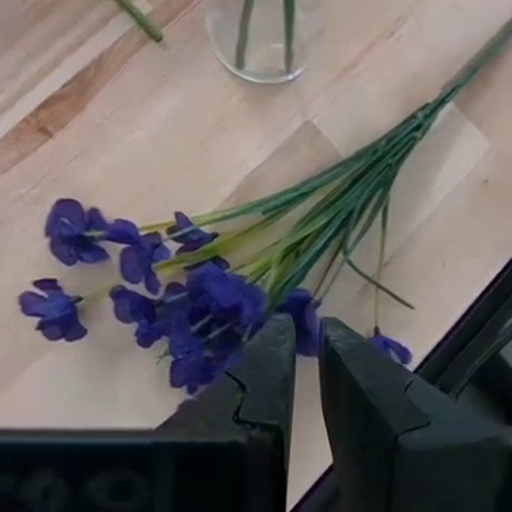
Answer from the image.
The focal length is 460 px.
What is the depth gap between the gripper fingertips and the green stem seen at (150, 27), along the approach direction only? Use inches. 6.3
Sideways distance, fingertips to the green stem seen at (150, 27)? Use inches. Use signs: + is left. +2.8
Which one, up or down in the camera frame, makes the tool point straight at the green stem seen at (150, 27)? up
